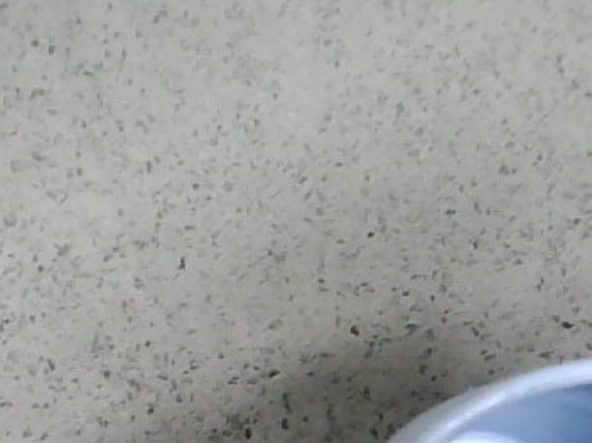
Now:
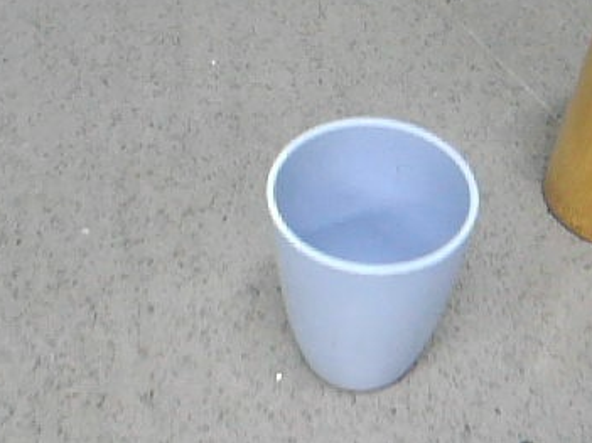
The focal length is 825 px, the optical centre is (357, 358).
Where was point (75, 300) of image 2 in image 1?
out of view
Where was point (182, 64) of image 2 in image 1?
out of view
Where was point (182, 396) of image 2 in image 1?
out of view
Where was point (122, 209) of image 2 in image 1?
out of view
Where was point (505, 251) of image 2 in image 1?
out of view
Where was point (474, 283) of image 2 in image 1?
out of view
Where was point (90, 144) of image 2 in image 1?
out of view
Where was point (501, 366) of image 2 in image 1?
out of view
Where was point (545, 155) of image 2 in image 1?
out of view
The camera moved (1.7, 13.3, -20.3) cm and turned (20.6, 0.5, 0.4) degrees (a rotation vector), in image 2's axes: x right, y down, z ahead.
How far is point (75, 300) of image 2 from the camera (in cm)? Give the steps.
Match in image 1: out of view, so can't triangulate
Depth ≈ 40.1 cm
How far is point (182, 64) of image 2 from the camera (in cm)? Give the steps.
Match in image 1: out of view, so can't triangulate
Depth ≈ 50.2 cm
